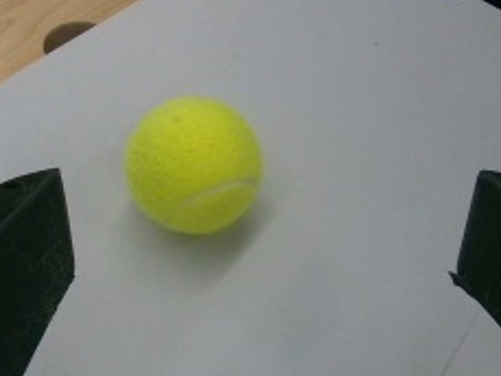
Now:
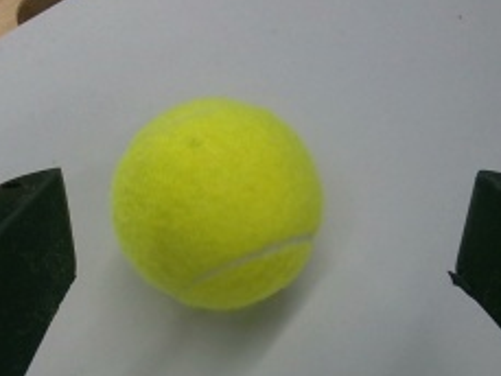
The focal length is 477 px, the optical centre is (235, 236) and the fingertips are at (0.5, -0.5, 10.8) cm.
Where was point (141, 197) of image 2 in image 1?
[144, 154]
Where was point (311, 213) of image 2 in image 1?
[252, 165]
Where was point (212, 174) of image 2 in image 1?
[188, 138]
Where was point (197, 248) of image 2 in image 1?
[180, 183]
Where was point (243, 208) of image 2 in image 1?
[207, 158]
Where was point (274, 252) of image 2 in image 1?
[228, 186]
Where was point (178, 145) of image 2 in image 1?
[167, 121]
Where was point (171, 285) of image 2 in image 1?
[163, 210]
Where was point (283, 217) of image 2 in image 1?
[233, 164]
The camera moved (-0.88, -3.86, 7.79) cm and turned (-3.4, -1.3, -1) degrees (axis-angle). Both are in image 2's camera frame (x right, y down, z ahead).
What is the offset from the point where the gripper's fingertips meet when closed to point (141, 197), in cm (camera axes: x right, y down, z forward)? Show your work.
Match in image 1: (144, 154)
Lens distortion: small
Corrected for the turn = (144, 154) rotated by (3.4, 1.3, 1) degrees = (156, 123)
Disparity in y = 123 - 197 = -74 px
Pixels from centre = 123 - 236 = -113 px
Depth = (focal length × move down - pixels from centre × move ahead) / disparity = (477 × (-3.86) - (-113) × 7.79) / (-74) = (-1841.22 - (-880.27)) / (-74) = -960.95 / (-74) = 13.0 cm
Right of the camera = (x - centre x) × depth / focal length = (141 - 235) × 13.0 / 477 = -2.6 cm
Down from the camera = (y - centre y) × depth / focal length = (197 - 236) × 13.0 / 477 = -1.1 cm
From the fingertips = (right, down, depth) - fingertips = (-2.6, -1.1, 13.0) - (0.5, -0.5, 10.8) = (-3.1, -0.6, 2.2) cm
Between the fingers? no
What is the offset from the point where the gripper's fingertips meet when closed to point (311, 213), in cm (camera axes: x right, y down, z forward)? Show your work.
Match in image 1: (252, 165)
Lens distortion: small
Corrected for the turn = (252, 165) rotated by (3.4, 1.3, 1) degrees = (265, 136)
Disparity in y = 136 - 213 = -77 px
Pixels from centre = 136 - 236 = -100 px
Depth = (focal length × move down - pixels from centre × move ahead) / disparity = (477 × (-3.86) - (-100) × 7.79) / (-77) = (-1841.22 - (-779)) / (-77) = -1062.22 / (-77) = 13.8 cm
Right of the camera = (x - centre x) × depth / focal length = (311 - 235) × 13.8 / 477 = 2.2 cm
Down from the camera = (y - centre y) × depth / focal length = (213 - 236) × 13.8 / 477 = -0.7 cm
From the fingertips = (right, down, depth) - fingertips = (2.2, -0.7, 13.8) - (0.5, -0.5, 10.8) = (1.7, -0.2, 3.0) cm
Between the fingers? no
